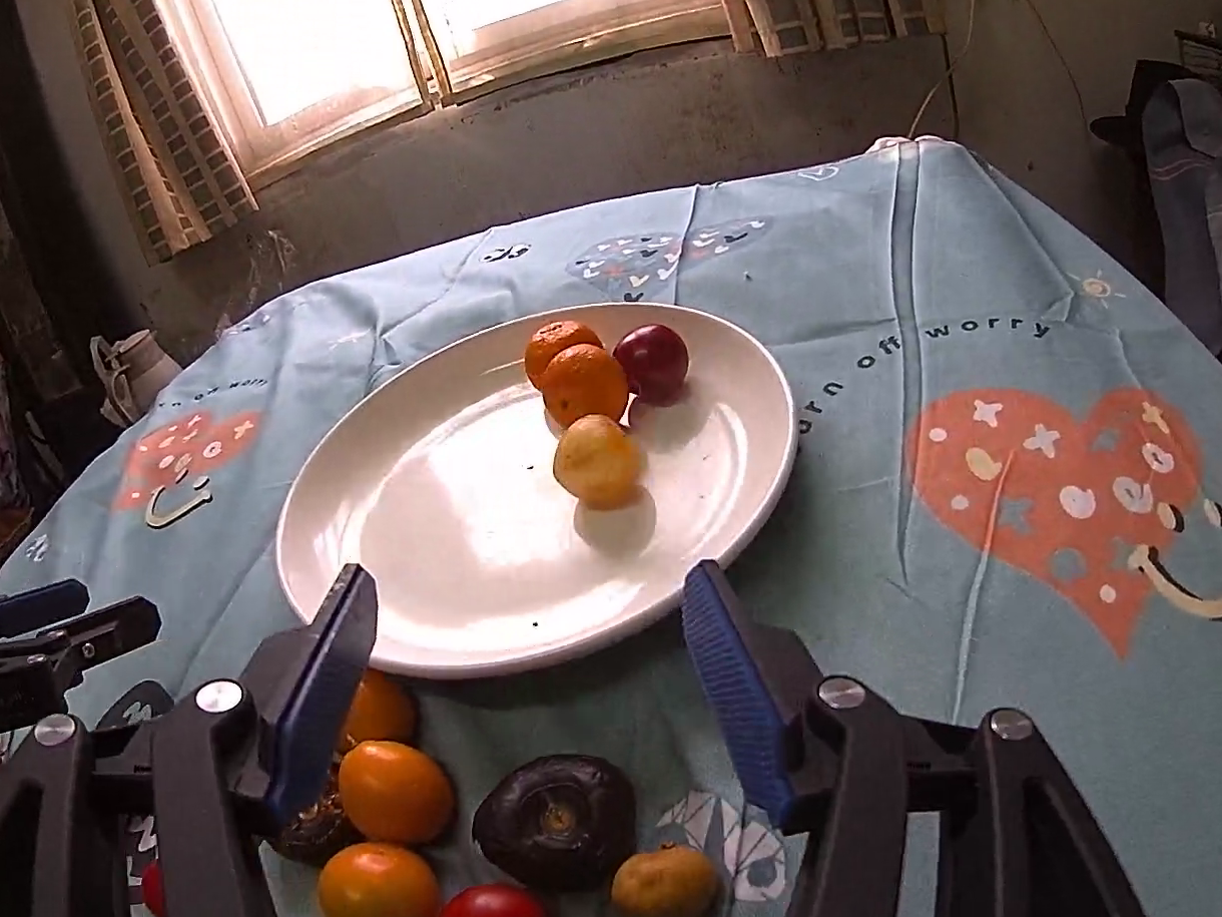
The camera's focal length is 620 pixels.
For the dark red fruit @ (651,354), the width is 3 centimeters.
Between the dark red fruit @ (651,354) and the light blue cloth @ (946,331), the distance is 16 centimeters.
